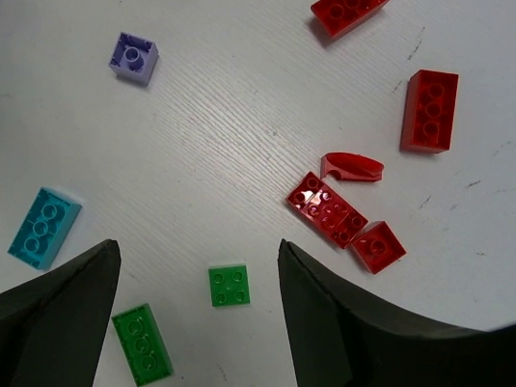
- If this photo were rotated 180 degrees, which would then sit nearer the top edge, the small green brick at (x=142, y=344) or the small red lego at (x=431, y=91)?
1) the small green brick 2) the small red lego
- 1)
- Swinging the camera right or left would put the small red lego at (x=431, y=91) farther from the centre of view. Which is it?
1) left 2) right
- 1)
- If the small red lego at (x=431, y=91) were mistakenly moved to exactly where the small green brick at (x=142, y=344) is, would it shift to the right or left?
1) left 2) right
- 1)
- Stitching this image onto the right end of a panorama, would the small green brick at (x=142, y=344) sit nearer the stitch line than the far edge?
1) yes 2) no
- 1)
